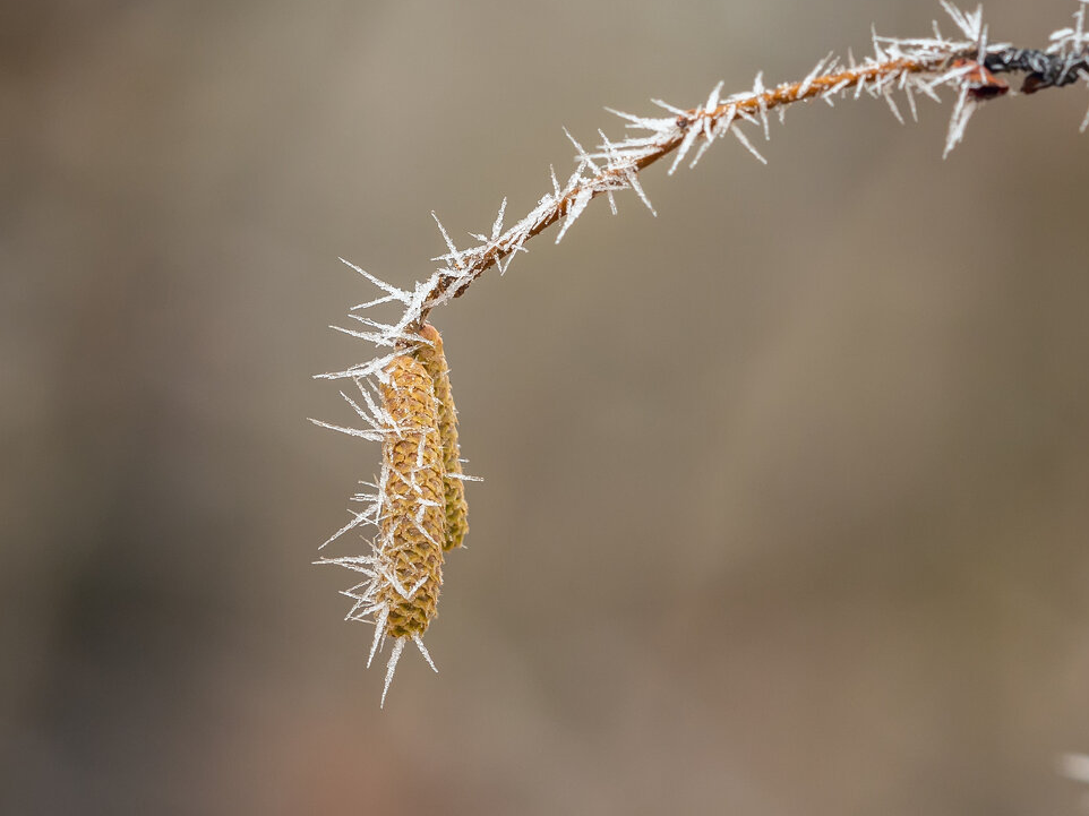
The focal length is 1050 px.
Question: What's the depth of the yellow-brown catkin located at (408, 496) in this frame, in cm?
Answer: Approximately 7.7 centimeters

Question: Let me know the depth of the surface at (413, 421). Answer in cm.
Answer: Approximately 7.7 centimeters

Question: Checking: how far is the surface at (1003, 77) from my camera right now, in cm?
Answer: Approximately 7.4 centimeters

